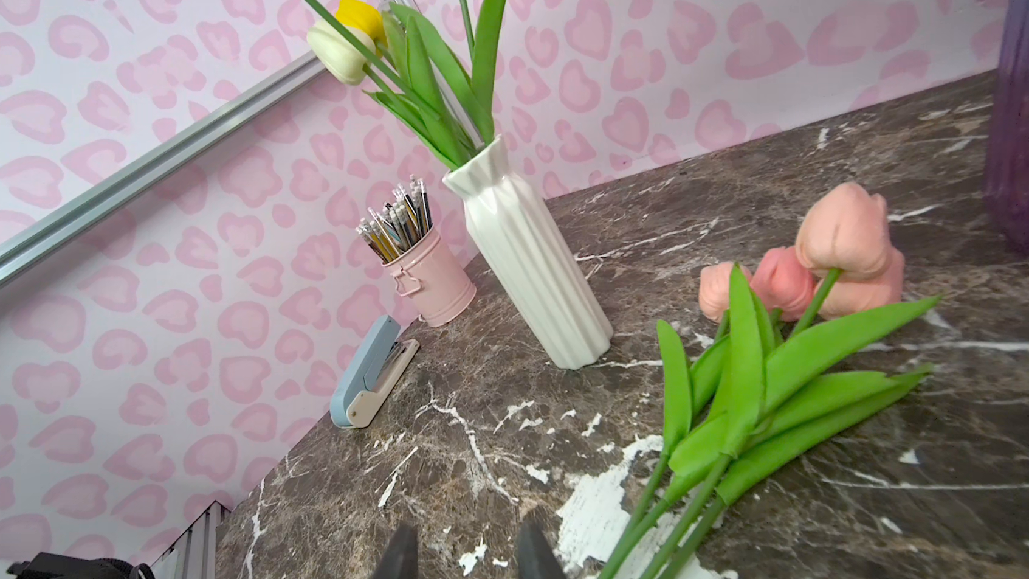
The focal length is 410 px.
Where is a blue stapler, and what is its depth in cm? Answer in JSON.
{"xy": [371, 365], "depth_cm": 52.8}
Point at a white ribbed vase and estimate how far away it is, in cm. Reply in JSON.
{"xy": [529, 264], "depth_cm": 30.3}
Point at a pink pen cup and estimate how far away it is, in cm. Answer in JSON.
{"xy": [433, 277], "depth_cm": 56.8}
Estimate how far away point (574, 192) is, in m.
0.684
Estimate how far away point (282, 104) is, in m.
0.648
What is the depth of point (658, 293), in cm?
35.9
